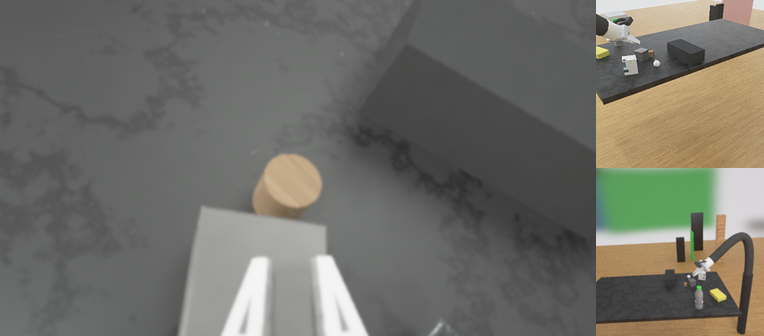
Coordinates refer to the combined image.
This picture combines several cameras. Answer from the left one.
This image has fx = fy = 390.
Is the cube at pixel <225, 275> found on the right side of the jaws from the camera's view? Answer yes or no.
no
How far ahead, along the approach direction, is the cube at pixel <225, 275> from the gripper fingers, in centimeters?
Estimated 3.1 centimeters.
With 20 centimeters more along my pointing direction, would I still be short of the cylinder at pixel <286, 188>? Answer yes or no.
no
